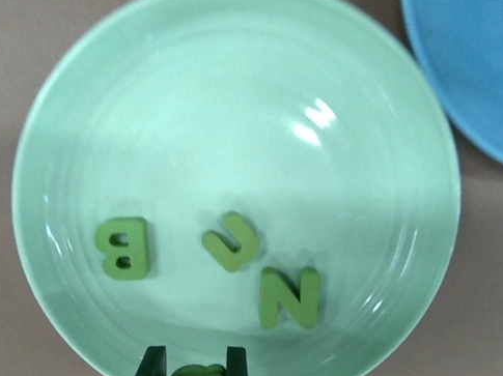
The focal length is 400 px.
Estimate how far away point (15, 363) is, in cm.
22.6
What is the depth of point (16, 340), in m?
0.222
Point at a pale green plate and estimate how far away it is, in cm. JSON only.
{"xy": [256, 99], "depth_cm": 18.7}
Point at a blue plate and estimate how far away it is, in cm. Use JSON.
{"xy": [478, 32], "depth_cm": 18.0}
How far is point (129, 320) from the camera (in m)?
0.211
